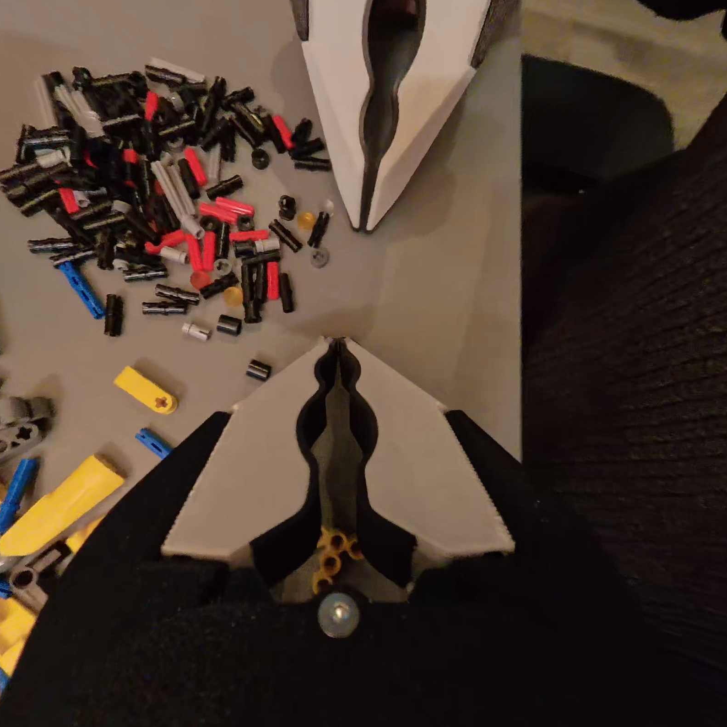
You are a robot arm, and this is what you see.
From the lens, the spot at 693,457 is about 13cm away.
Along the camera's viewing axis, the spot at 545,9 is 125cm out.
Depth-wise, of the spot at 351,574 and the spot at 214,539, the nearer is the spot at 214,539.
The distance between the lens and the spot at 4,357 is 13cm.
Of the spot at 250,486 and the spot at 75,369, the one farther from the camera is the spot at 75,369.
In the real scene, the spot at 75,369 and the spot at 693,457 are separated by 23cm, point to point.
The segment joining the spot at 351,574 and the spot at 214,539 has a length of 10cm.
